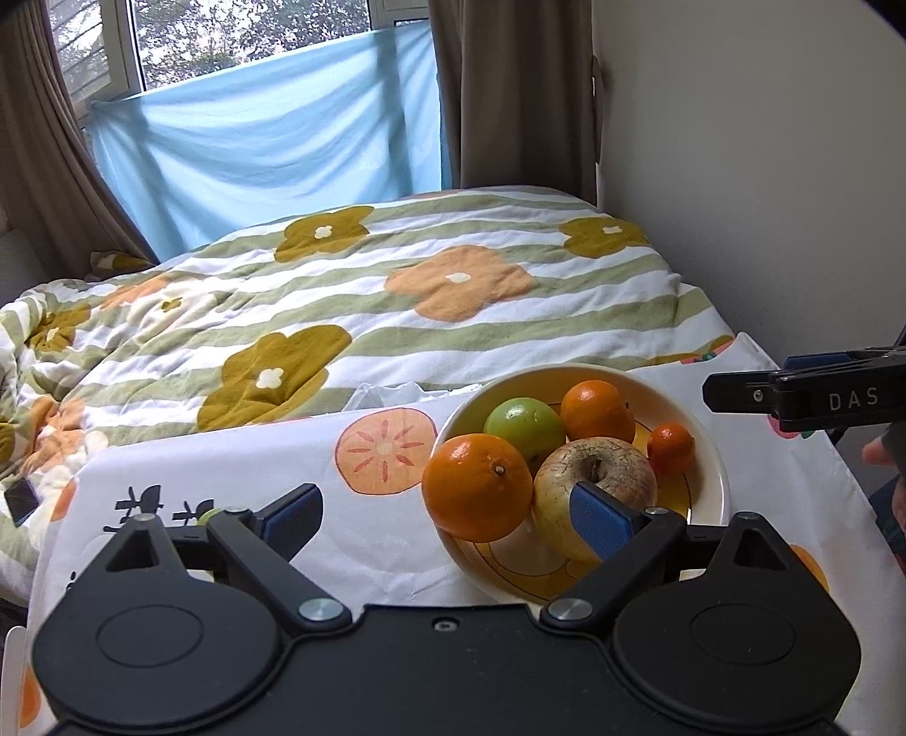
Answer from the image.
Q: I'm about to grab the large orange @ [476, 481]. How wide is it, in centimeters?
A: 5.9 cm.
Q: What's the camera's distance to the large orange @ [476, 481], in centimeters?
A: 21.0 cm.
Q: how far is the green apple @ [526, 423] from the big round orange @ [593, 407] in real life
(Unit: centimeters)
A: 4.5 cm.
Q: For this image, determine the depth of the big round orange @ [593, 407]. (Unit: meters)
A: 0.261 m.
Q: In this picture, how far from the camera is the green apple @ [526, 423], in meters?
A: 0.260 m.
